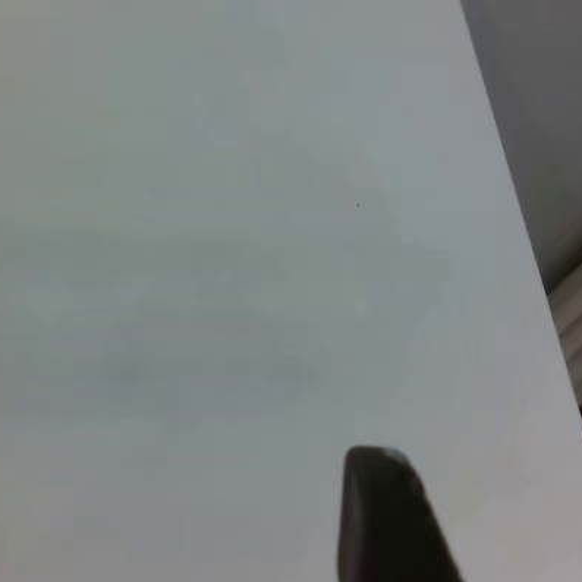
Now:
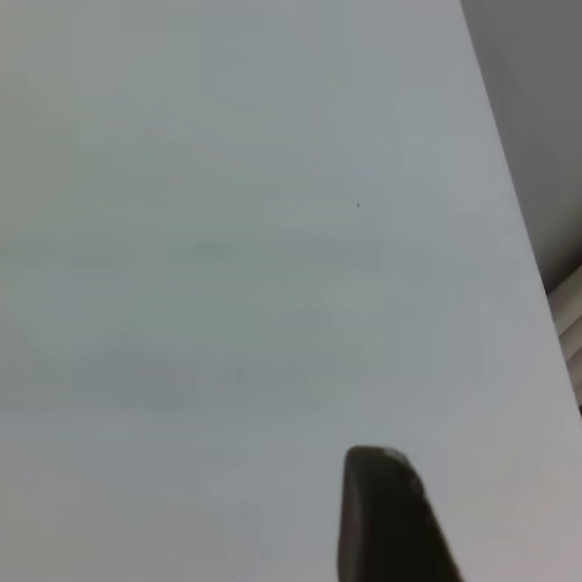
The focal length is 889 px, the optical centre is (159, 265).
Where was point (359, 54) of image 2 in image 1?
[360, 55]
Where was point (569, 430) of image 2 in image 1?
[569, 431]
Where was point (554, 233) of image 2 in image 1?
[556, 235]
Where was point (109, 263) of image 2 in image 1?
[109, 263]
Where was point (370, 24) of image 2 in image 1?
[370, 24]
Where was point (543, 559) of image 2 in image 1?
[542, 560]
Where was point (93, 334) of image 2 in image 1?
[93, 335]
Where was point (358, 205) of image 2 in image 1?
[358, 206]
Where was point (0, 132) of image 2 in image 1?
[0, 132]
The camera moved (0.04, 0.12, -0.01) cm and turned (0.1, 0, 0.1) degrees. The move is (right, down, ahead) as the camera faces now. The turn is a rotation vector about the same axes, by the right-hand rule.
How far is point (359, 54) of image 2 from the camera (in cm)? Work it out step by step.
Same point in image 1: (360, 55)
Lens distortion: small
Corrected for the turn = (360, 55) rotated by (-0.1, 0, -0.1) degrees = (360, 56)
Parallax in y = 56 - 54 = 2 px, too small to triangulate
Depth ~ 63.3 cm
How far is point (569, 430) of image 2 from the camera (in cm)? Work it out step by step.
Same point in image 1: (569, 431)
Lens distortion: small
Corrected for the turn = (569, 431) rotated by (-0.1, 0, -0.1) degrees = (569, 432)
Parallax in y = 432 - 430 = 2 px, too small to triangulate
Depth ~ 49.8 cm
